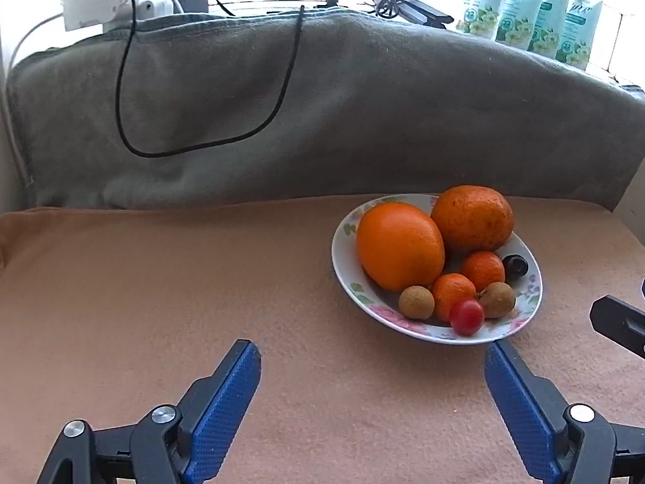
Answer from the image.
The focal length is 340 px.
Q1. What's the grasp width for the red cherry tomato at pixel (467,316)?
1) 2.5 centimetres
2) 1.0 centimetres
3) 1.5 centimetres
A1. 1

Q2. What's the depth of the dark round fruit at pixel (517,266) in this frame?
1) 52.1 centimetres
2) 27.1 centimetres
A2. 2

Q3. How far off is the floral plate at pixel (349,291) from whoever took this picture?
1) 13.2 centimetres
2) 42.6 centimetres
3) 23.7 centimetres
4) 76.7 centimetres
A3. 3

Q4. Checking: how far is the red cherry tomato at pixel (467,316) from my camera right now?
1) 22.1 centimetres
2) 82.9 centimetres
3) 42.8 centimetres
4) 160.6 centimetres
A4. 1

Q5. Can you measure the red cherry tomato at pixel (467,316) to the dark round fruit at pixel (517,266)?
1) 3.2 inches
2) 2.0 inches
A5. 1

